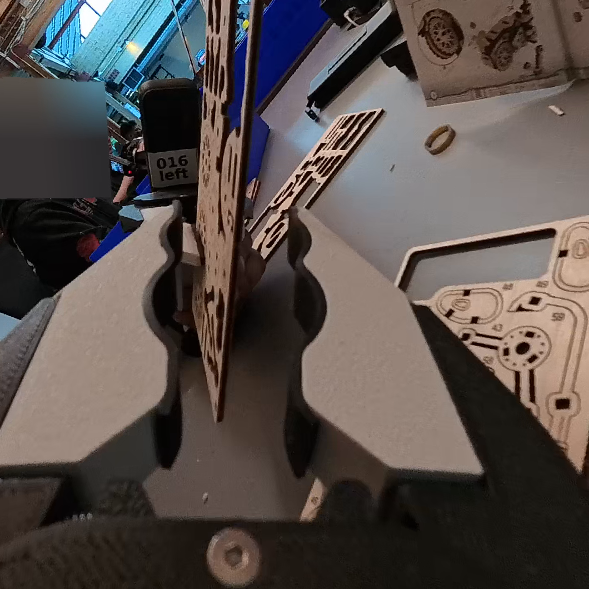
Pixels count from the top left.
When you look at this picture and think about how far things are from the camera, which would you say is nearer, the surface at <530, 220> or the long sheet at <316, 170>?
the surface at <530, 220>
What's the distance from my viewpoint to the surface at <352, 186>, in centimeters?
about 33.5 cm
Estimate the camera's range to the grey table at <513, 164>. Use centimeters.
about 21.4 cm
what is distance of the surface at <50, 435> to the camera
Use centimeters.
about 6.5 cm
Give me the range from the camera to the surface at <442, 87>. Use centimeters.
about 26.4 cm
